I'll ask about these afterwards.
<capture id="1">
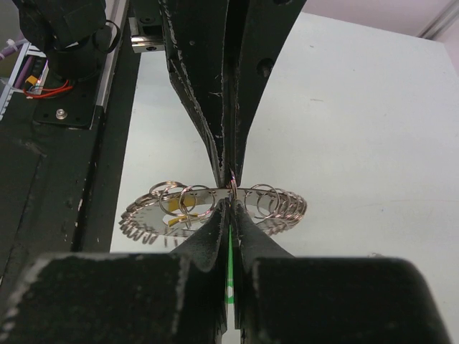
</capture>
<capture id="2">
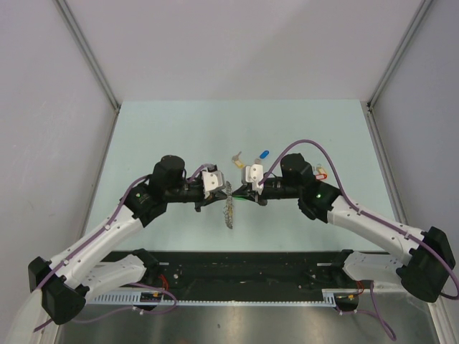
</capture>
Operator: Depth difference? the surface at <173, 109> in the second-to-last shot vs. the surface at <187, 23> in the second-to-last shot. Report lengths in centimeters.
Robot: 33.7 centimetres.
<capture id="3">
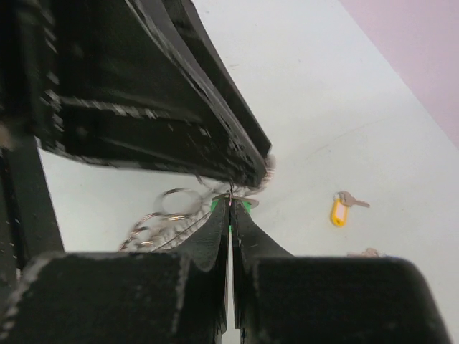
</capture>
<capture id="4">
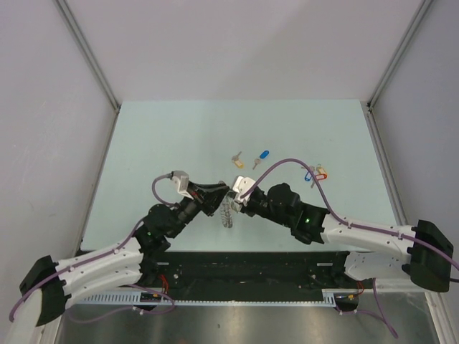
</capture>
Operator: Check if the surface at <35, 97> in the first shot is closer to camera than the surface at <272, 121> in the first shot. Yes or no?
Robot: Yes.
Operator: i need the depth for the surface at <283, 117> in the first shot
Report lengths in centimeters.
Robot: 47.9 centimetres.
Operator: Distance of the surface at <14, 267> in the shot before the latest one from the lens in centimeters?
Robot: 27.8 centimetres.
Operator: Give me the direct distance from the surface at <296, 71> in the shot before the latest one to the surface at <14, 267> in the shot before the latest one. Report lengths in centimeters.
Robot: 51.2 centimetres.
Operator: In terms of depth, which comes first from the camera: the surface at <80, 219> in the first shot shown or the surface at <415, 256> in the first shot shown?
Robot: The surface at <80, 219> in the first shot shown.
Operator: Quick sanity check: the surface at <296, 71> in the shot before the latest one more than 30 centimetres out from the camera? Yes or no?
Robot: Yes.
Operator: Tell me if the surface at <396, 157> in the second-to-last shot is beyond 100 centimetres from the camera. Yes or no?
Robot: No.
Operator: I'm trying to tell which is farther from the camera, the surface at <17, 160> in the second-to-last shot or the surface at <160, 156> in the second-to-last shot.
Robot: The surface at <17, 160> in the second-to-last shot.
